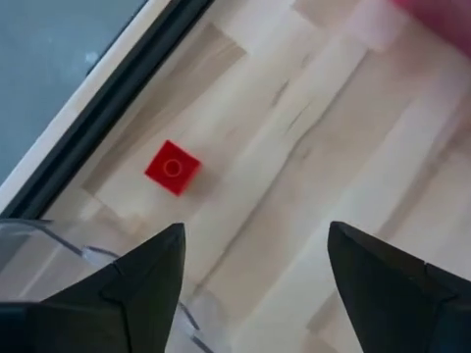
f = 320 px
Operator: Left or right of the claw is the small red block located at (174, 167)?
Robot: left
Operator: Depth estimate for the small red block located at (174, 167), please.
Robot: 24 cm
